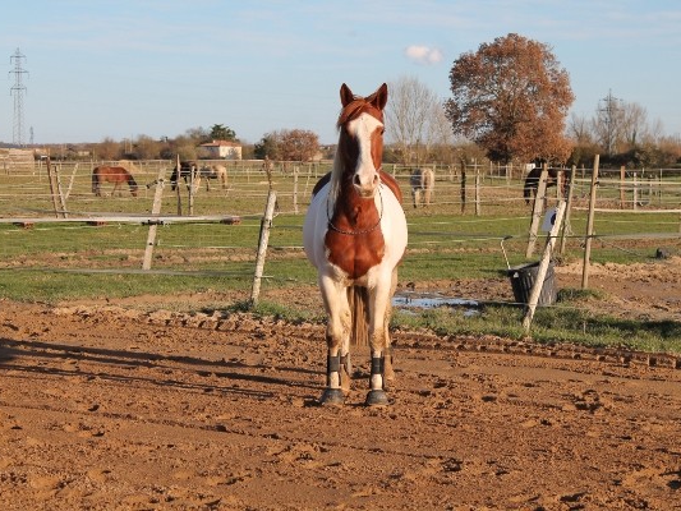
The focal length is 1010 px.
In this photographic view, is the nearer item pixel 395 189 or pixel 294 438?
pixel 294 438

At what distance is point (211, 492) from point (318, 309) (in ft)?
24.3

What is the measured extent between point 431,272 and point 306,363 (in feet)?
25.3

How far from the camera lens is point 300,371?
903cm

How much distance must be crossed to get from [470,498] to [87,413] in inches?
127

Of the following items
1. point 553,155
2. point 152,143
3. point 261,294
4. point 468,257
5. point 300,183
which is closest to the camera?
point 261,294

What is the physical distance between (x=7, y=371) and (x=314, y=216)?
3.21 metres

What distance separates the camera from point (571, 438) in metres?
6.63

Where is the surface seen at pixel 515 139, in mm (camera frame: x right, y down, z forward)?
(8882, -5868, 51085)

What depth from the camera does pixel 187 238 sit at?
22.2 meters

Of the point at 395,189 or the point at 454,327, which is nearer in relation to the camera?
the point at 395,189

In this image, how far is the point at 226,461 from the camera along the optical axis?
6049 millimetres

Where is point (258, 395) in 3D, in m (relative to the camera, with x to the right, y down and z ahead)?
(-0.65, 1.11, 8.02)

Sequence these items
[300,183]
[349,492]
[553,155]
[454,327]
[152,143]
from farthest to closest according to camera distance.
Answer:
[152,143] > [553,155] > [300,183] > [454,327] > [349,492]

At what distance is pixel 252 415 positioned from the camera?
287 inches

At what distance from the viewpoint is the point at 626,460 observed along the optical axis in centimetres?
610

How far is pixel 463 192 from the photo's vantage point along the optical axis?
30.4m

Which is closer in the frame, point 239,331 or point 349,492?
point 349,492

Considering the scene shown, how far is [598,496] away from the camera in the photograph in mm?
5344

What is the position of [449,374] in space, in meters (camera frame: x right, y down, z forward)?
(0.96, 1.06, 8.92)

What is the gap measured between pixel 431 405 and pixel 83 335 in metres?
4.82

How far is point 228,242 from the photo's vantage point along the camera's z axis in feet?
70.0

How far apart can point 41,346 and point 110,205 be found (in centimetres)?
2124
